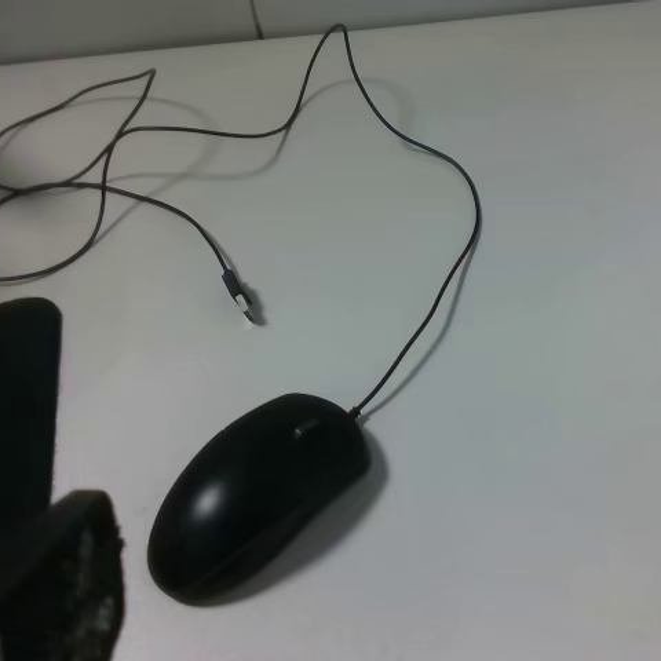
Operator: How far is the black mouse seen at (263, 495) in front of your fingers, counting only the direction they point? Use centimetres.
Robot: 21 cm forward.
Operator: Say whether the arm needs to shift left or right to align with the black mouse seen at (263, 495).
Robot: For the black mouse seen at (263, 495), it's left.
